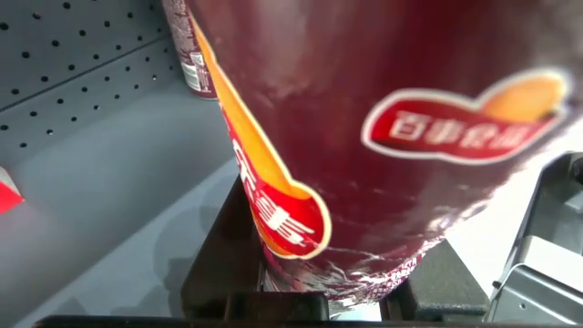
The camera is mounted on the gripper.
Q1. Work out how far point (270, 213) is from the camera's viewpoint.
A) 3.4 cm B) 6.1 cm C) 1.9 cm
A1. B

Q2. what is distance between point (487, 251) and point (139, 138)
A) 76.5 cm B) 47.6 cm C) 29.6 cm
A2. B

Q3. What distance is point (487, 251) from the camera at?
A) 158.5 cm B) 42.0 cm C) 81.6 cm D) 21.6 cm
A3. B

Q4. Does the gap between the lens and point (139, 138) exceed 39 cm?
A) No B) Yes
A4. A

